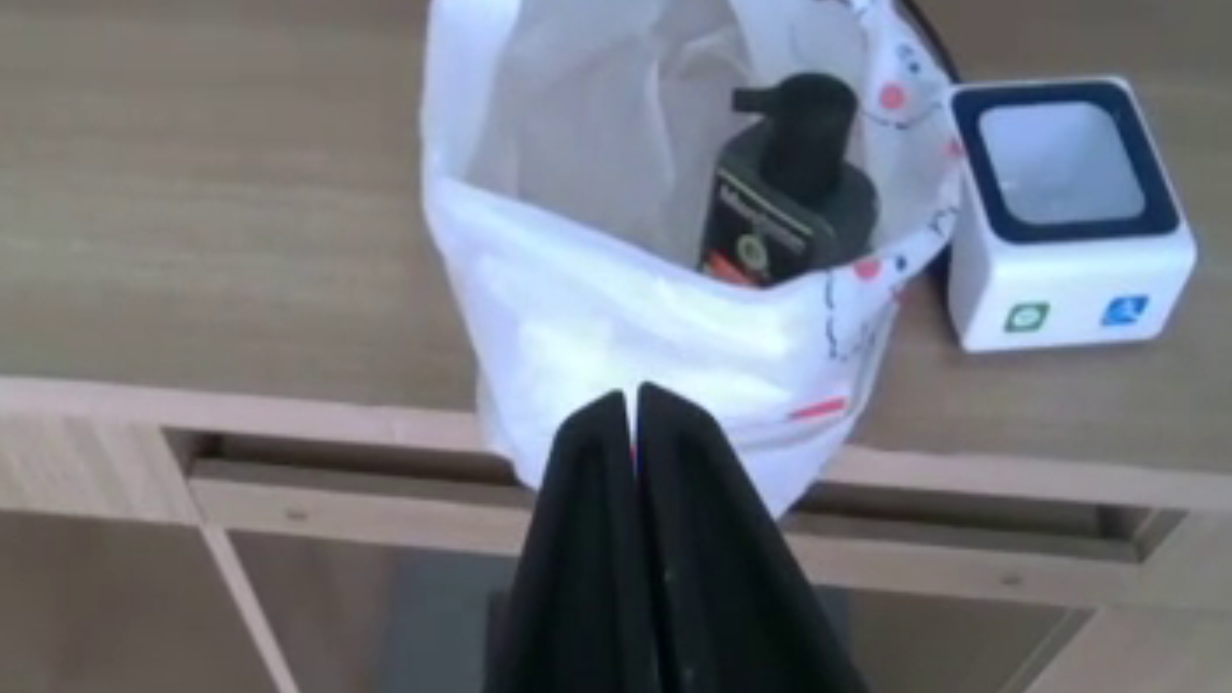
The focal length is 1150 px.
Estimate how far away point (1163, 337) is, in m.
0.543
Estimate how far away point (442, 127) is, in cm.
51.7
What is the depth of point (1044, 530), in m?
0.609
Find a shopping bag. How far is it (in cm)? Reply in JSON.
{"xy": [547, 271], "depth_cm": 44.1}
